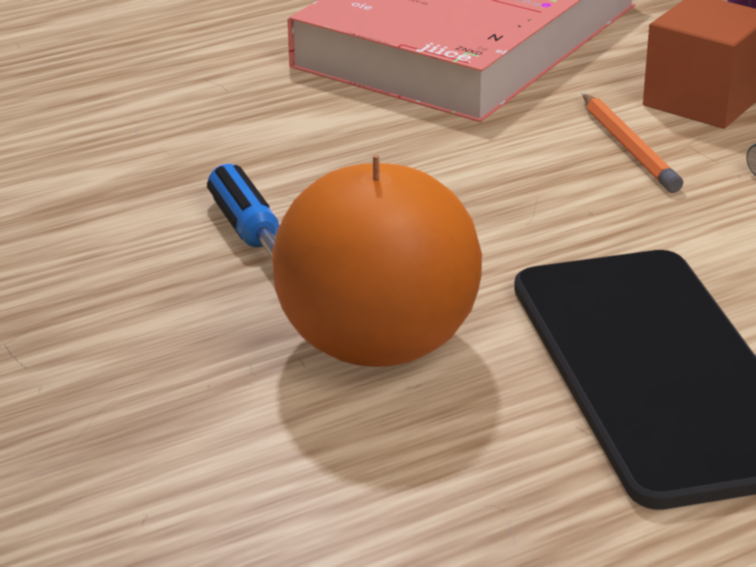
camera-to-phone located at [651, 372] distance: 0.67 meters
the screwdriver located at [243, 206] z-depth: 0.76 meters
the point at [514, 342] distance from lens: 0.70 meters
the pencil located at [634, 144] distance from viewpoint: 0.82 meters
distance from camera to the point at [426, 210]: 0.65 meters
